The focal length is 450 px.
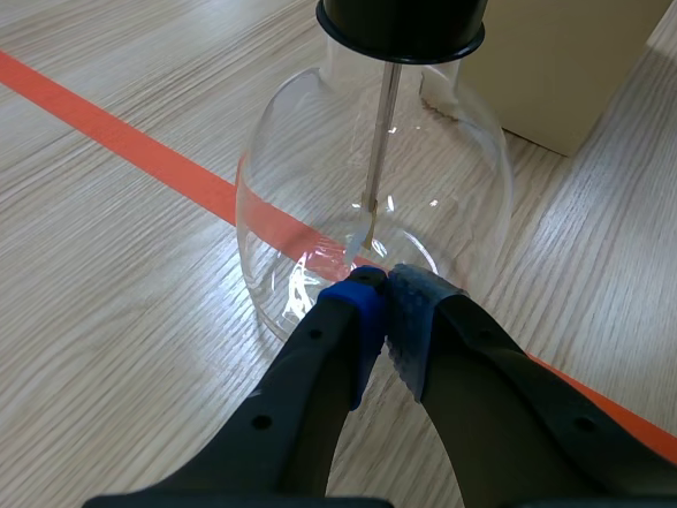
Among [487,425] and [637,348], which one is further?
[637,348]

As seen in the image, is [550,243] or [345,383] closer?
[345,383]

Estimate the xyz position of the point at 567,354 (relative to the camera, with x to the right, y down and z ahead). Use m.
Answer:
(0.095, 0.042, 0.184)

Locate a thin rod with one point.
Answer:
[383,131]

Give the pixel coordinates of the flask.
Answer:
(372, 211)

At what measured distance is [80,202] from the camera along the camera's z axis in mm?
221

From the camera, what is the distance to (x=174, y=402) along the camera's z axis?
0.166 m

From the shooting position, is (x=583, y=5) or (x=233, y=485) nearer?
(x=233, y=485)

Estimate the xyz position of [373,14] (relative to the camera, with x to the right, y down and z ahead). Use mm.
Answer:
(7, -49, 94)

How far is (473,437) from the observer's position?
86 mm

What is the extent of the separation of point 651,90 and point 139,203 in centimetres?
33.3

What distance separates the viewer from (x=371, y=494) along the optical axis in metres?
0.149

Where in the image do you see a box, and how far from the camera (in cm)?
(556,50), 22.4 cm

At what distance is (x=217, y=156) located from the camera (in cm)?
24.4

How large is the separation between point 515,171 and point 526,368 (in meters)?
0.197

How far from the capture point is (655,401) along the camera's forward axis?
173mm

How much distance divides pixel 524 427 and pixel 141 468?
0.443 ft

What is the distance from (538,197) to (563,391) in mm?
188

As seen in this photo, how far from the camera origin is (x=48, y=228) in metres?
0.211

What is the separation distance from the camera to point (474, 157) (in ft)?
0.442

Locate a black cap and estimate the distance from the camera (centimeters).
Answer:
(402,17), 9.2 centimeters
